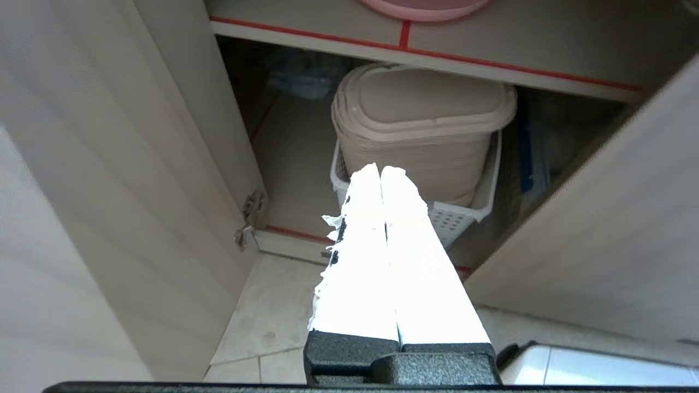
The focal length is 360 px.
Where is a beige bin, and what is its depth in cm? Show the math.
Location: (418, 118)
Opposite edges: (332, 117), (488, 146)
Apparent size = sqrt((488 - 332)^2 + (146 - 117)^2) = 159 px
True size: about 22.5 cm
Distance = focal length * true size / apparent size = 360 * 22.5 / 159 = 50.9 cm
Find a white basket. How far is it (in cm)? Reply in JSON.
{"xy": [452, 217], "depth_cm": 57.1}
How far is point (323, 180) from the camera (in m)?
0.79
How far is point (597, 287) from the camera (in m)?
0.53
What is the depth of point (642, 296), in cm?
52.2
